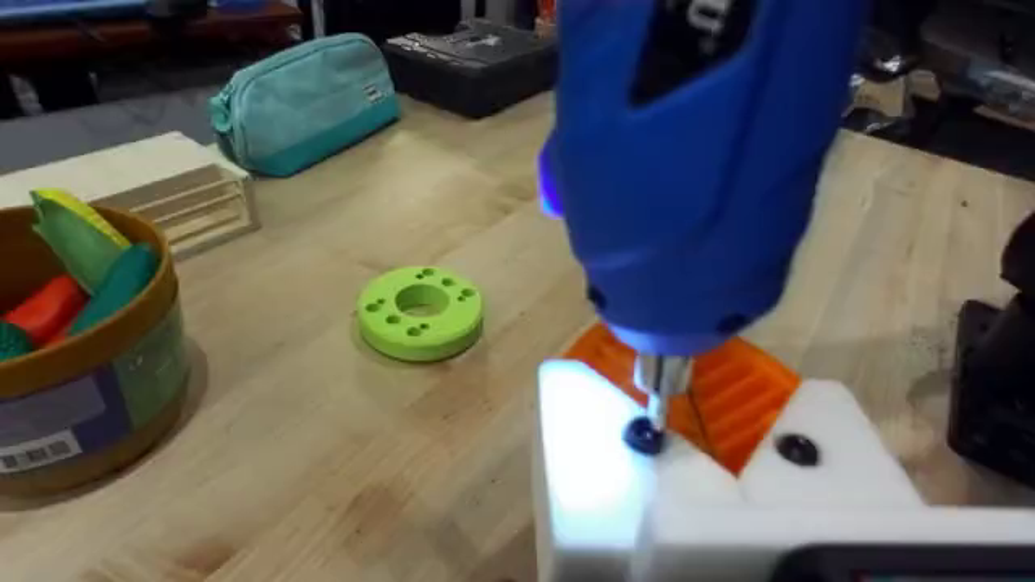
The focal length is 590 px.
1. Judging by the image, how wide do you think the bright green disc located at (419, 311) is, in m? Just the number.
0.086
